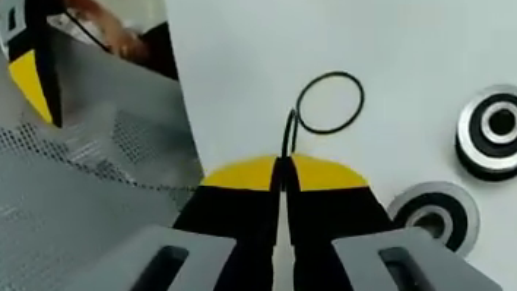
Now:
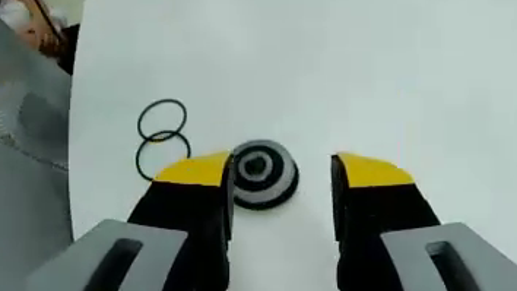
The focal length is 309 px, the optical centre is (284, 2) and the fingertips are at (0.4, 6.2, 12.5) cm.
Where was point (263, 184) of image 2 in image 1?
[513, 146]
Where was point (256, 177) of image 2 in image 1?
[502, 138]
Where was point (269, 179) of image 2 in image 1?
out of view
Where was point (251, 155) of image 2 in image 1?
[492, 108]
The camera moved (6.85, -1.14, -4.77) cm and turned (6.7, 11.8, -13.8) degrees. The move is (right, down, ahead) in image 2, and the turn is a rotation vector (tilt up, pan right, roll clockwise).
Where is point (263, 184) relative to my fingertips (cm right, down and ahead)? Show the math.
Match in image 1: (513, 146)
Lens distortion: too large to triangulate
Depth by eye ≈ 14.5 cm
Right of the camera ≈ -1.1 cm
Down from the camera ≈ 9.8 cm
Offset = (right, down, depth) − fingertips = (-1.1, 9.8, 14.5) − (0.4, 6.2, 12.5) = (-1.5, 3.6, 2.0) cm
Is that point where the fingertips would close? no
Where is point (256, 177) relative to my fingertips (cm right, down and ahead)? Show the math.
Match in image 1: (502, 138)
Lens distortion: too large to triangulate
Depth by eye ≈ 14.8 cm
Right of the camera ≈ -1.5 cm
Down from the camera ≈ 9.5 cm
Offset = (right, down, depth) − fingertips = (-1.5, 9.5, 14.8) − (0.4, 6.2, 12.5) = (-1.9, 3.3, 2.3) cm
Is that point where the fingertips would close? no
